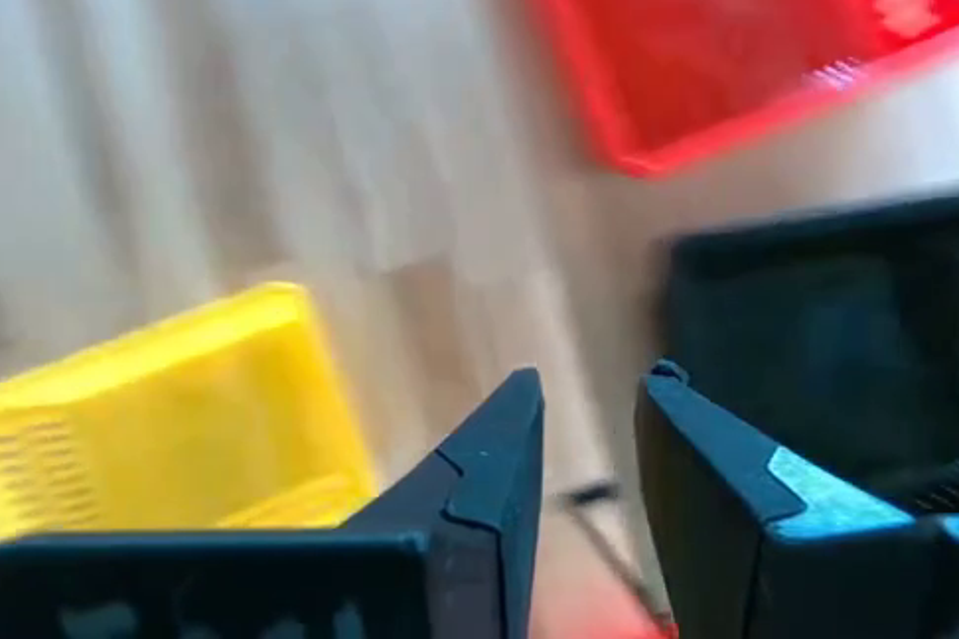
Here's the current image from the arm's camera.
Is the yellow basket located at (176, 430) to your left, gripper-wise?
yes

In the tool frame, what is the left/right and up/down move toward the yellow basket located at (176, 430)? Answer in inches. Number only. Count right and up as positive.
-8, -5

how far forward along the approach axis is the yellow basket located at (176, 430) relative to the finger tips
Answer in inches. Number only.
7

